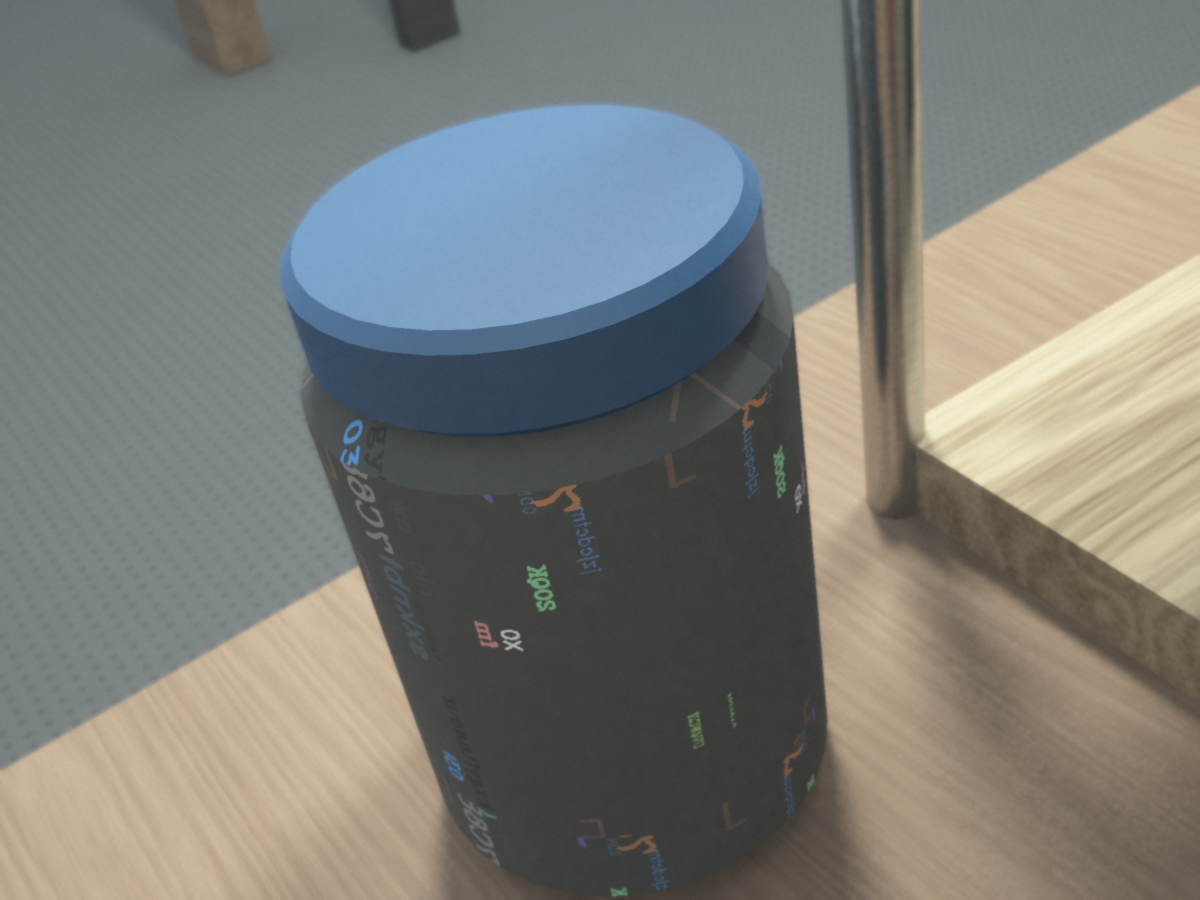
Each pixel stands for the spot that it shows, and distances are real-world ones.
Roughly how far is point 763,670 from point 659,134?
0.075 metres

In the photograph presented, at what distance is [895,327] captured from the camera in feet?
0.794

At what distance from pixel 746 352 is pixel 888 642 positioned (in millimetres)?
98

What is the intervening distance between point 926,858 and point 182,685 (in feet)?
0.478

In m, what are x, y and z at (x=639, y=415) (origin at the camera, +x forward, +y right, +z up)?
(0.158, 0.005, 0.004)

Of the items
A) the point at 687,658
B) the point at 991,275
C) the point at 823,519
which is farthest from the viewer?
the point at 991,275

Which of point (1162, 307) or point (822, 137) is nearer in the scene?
point (1162, 307)

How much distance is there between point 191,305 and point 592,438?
165.6 centimetres

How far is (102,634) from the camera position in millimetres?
1239

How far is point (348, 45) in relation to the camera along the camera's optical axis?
2398mm

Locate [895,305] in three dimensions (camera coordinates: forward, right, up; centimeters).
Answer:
(23.9, 5.3, 2.6)

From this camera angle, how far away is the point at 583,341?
148 millimetres

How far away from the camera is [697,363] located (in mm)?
158

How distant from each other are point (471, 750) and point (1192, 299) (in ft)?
0.608

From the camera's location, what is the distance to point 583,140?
0.598ft

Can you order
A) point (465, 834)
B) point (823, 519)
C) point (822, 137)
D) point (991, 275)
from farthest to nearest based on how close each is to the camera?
point (822, 137), point (991, 275), point (823, 519), point (465, 834)

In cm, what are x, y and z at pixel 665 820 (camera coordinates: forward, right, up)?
(19.4, 0.9, -5.4)

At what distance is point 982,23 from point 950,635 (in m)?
1.975

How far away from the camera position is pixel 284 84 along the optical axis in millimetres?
2294

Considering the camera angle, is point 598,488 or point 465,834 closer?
point 598,488

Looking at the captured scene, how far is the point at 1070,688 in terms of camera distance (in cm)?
23.0

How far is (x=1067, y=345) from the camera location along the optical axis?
0.910ft
